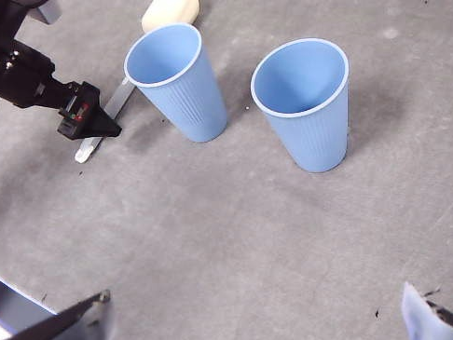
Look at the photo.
distance from fingertips to the cup at x=168, y=65?
=> ~38.4cm
